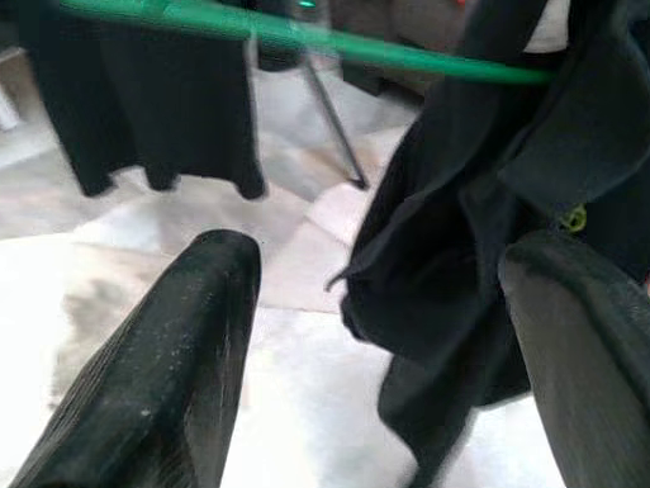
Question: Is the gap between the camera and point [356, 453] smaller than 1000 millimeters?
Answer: Yes.

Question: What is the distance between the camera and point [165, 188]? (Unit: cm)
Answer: Around 88.7 centimeters.

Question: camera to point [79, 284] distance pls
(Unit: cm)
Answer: Around 94.4 centimeters.

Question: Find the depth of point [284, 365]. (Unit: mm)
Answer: Around 866 millimeters.

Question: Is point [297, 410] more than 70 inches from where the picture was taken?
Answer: No.

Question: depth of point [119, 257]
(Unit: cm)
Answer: Around 97.7 centimeters.

